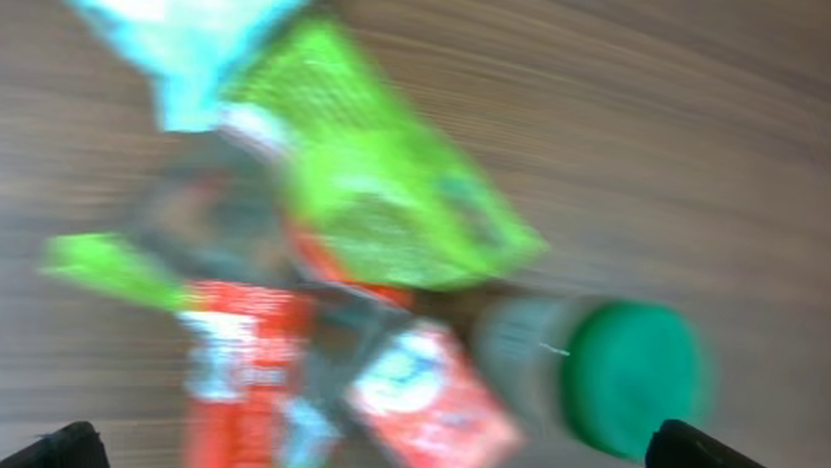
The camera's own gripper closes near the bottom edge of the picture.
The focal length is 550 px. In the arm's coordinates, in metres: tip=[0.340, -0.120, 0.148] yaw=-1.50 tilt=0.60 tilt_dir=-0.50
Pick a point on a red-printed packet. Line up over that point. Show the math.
Red-printed packet: pixel (424, 406)
Spot straight below the gripper: (278, 368)
Error right in the image ≈ 0.071 m
Error up in the image ≈ -0.026 m
Image right, in the arm's axes = (cos(yaw), sin(yaw)) = (cos(-1.50), sin(-1.50)) = (0.071, -0.997)
Image up, in the arm's axes = (-sin(yaw), cos(yaw)) = (0.997, 0.071)
Move = error right * image right + error up * image up = 0.071 * (0.071, -0.997) + (-0.026) * (0.997, 0.071) = (-0.021, -0.073) m
New position = tip + move = (0.340, -0.120) + (-0.021, -0.073) = (0.319, -0.193) m
Distance to move = sqrt((-0.021)^2 + (-0.073)^2) = 0.076 m
Already lined up (within 0.02 m)? 0.076 >= 0.02, so no
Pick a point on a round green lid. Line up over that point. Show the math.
Round green lid: pixel (634, 366)
Spot straight below the gripper: (278, 368)
Error right in the image ≈ 0.138 m
Error up in the image ≈ -0.004 m
Image right, in the arm's axes = (cos(yaw), sin(yaw)) = (cos(-1.50), sin(-1.50)) = (0.071, -0.997)
Image up, in the arm's axes = (-sin(yaw), cos(yaw)) = (0.997, 0.071)
Move = error right * image right + error up * image up = 0.138 * (0.071, -0.997) + (-0.004) * (0.997, 0.071) = (0.006, -0.138) m
New position = tip + move = (0.340, -0.120) + (0.006, -0.138) = (0.346, -0.258) m
Distance to move = sqrt(0.006^2 + (-0.138)^2) = 0.138 m
Already lined up (within 0.02 m)? 0.138 >= 0.02, so no
